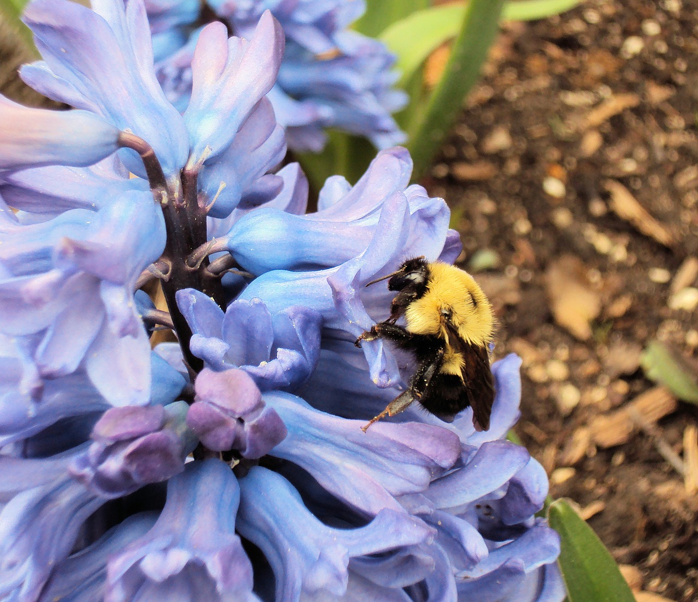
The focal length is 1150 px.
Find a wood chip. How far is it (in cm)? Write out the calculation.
Location: (624, 418)
Opposite edges: (593, 438), (673, 395)
Apparent size = √((673 - 593)² + (438 - 395)²) = 91 px
Actual size ≈ 1.9 cm
Depth = focal length × actual size / apparent size = 1150 × 1.9 / 91 = 24.0 cm
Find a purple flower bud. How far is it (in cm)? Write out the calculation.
Location: (134, 449)
Opposite edges: (75, 478), (184, 420)
Apparent size = √((184 - 75)² + (478 - 420)²) = 123 px
Actual size ≈ 1.1 cm
Depth = focal length × actual size / apparent size = 1150 × 1.1 / 123 = 10.3 cm
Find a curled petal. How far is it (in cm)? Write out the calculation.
Location: (362, 454)
Opposite edges: (264, 399), (449, 467)
Apparent size = √((449 - 264)² + (467 - 399)²) = 197 px
Actual size ≈ 1.9 cm
Depth = focal length × actual size / apparent size = 1150 × 1.9 / 197 = 11.1 cm
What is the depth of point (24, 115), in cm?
10.5
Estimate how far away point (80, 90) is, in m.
0.116
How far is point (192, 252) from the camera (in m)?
0.117
